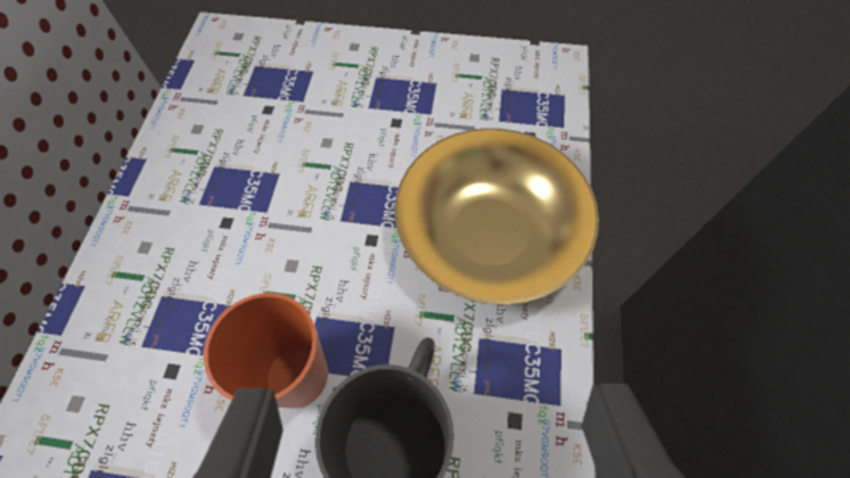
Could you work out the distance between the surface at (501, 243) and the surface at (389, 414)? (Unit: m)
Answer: 0.197
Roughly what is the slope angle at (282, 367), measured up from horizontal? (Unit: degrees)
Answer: 0
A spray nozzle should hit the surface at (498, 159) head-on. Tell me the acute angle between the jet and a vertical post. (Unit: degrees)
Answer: 46
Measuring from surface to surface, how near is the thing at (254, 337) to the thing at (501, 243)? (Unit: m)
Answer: 0.104
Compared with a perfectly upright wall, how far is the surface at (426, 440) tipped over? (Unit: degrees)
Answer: 90
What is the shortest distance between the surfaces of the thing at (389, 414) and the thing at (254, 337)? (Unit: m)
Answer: 0.024
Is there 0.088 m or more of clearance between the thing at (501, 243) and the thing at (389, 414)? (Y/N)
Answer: N
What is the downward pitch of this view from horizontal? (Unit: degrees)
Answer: 63
